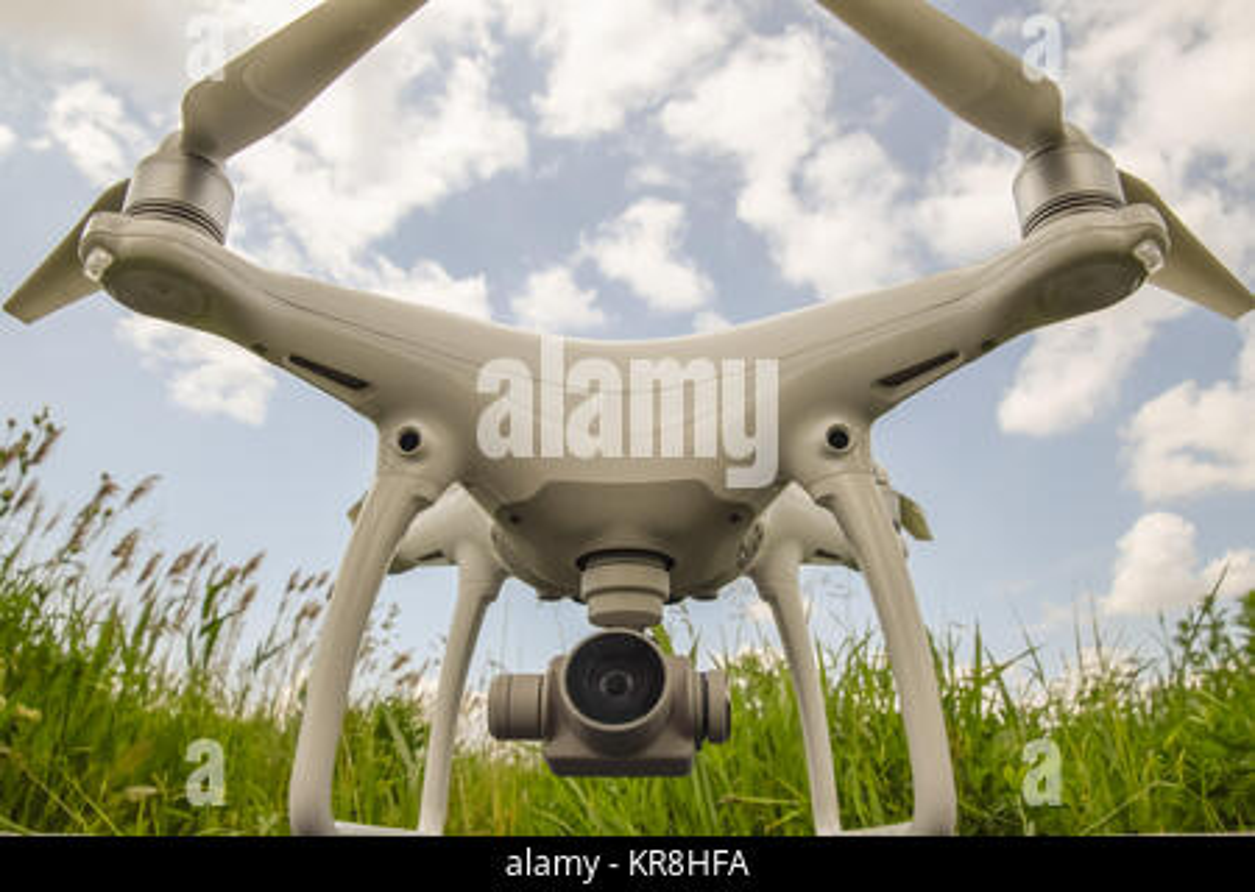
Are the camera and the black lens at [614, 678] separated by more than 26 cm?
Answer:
Yes.
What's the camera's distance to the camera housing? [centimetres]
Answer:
Approximately 33.6 cm.
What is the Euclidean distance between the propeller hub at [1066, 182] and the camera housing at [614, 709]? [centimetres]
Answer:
Approximately 19.8 cm.
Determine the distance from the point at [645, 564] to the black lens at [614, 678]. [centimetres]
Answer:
Approximately 4.1 cm.
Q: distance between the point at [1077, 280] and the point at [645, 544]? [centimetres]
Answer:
Approximately 14.6 cm.
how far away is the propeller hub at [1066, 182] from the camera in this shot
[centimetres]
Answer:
Approximately 34.5 cm.
